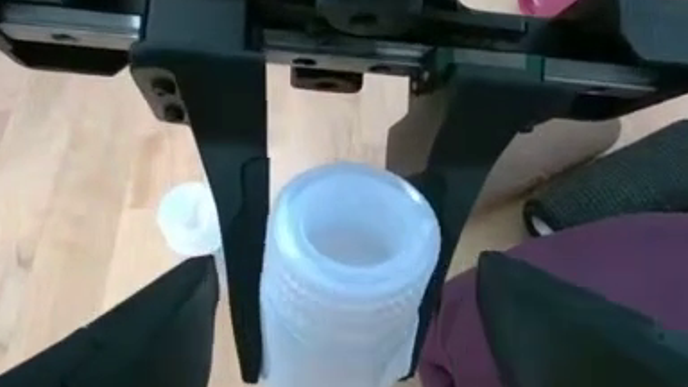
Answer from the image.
The estimated depth of the vial at pixel (344, 292) from the camera is 10.1 cm.
The straight-line distance between the surface at (513, 126) and the vial at pixel (344, 292) is 6.4 cm.
Looking at the surface at (525, 373) and the surface at (382, 180), the camera sits closer to the surface at (525, 373).
The depth offset of the surface at (513, 126) relative to the surface at (201, 339) is 4.8 cm.
